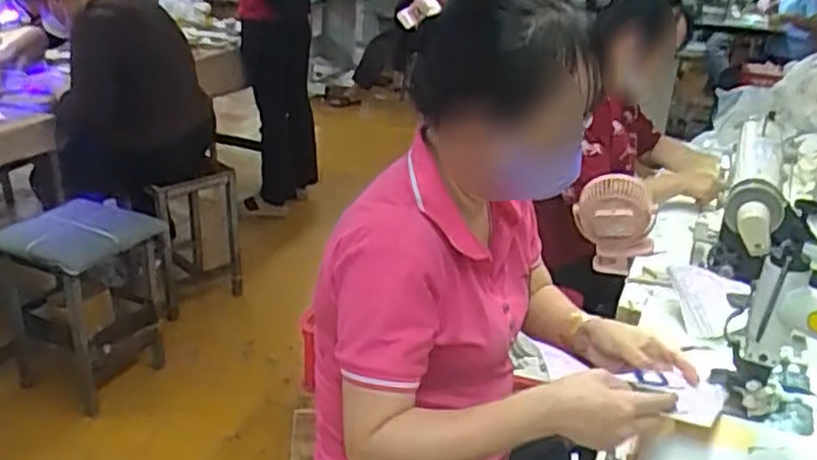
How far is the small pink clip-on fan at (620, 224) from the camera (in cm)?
155.0
